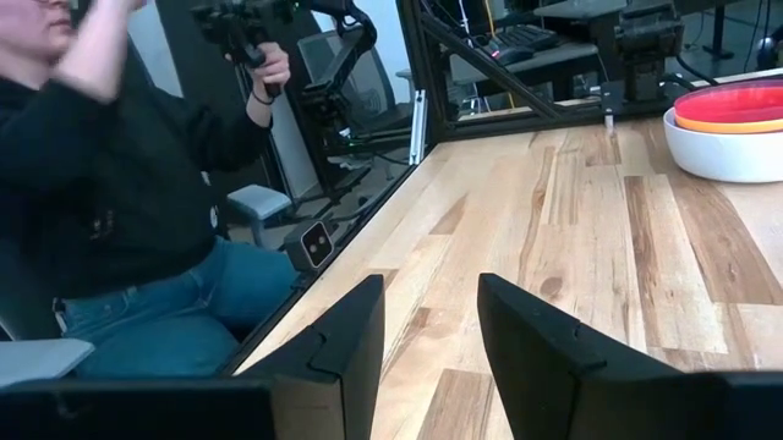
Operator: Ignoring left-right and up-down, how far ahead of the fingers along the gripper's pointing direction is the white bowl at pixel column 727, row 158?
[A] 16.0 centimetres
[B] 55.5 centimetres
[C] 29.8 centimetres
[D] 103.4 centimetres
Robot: C
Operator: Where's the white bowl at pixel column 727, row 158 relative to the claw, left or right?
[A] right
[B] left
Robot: A
